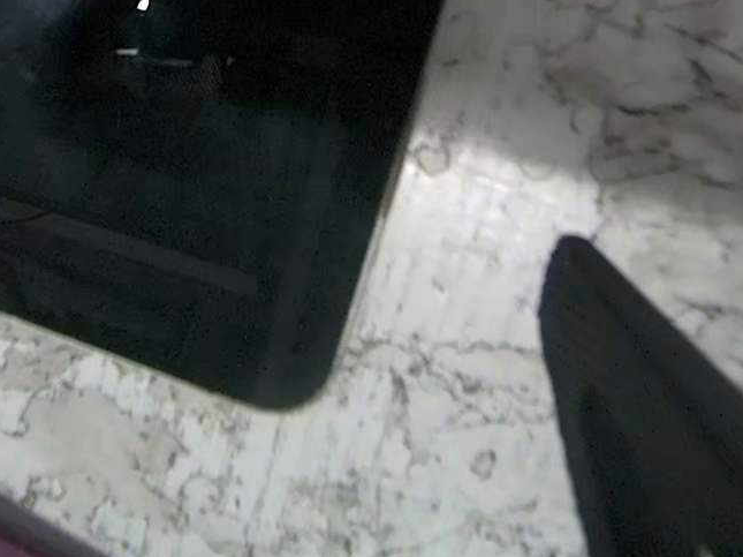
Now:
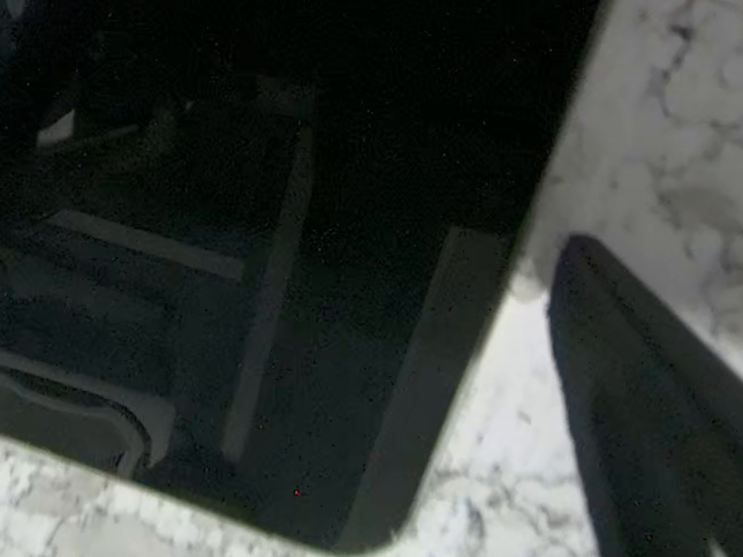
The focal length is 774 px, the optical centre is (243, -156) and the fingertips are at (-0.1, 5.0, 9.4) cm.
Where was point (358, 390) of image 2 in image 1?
[290, 264]
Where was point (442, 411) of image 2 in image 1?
[358, 271]
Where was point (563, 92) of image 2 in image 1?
out of view
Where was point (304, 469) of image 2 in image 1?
[243, 336]
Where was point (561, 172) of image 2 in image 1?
[458, 54]
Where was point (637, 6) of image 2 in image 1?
out of view
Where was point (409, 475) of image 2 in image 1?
[330, 332]
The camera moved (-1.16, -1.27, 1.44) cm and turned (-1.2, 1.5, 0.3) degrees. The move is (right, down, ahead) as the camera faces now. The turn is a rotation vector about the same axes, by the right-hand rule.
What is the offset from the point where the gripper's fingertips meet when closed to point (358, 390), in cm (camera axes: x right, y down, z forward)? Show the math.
Same point in image 1: (290, 264)
Lens distortion: small
Corrected for the turn = (290, 264) rotated by (1.2, -1.5, -0.3) degrees = (271, 243)
Shift in y = 243 - 390 = -147 px
Pixels from centre = 243 - (-156) = 399 px
Depth = (focal length * move down - pixels from centre * move ahead) / shift = (774 * (-1.27) - 399 * 1.44) / (-147) = (-982.98 - 574.56) / (-147) = -1557.54 / (-147) = 10.6 cm
Right of the camera ≈ 1.6 cm
Down from the camera ≈ 7.0 cm
From the fingertips = (right, down, depth) - fingertips = (1.6, 7.0, 10.6) - (-0.1, 5.0, 9.4) = (1.7, 2.0, 1.2) cm
Is that point where the fingertips would close? no
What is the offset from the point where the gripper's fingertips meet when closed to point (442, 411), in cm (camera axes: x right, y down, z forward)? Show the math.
Same point in image 1: (358, 271)
Lens distortion: small
Corrected for the turn = (358, 271) rotated by (1.2, -1.5, -0.3) degrees = (338, 248)
Shift in y = 248 - 411 = -163 px
Pixels from centre = 248 - (-156) = 404 px
Depth = (focal length * move down - pixels from centre * move ahead) / shift = (774 * (-1.27) - 404 * 1.44) / (-163) = (-982.98 - 581.76) / (-163) = -1564.74 / (-163) = 9.6 cm
Right of the camera ≈ 2.5 cm
Down from the camera ≈ 6.6 cm
From the fingertips = (right, down, depth) - fingertips = (2.5, 6.6, 9.6) - (-0.1, 5.0, 9.4) = (2.6, 1.6, 0.2) cm
Is that point where the fingertips would close? maybe
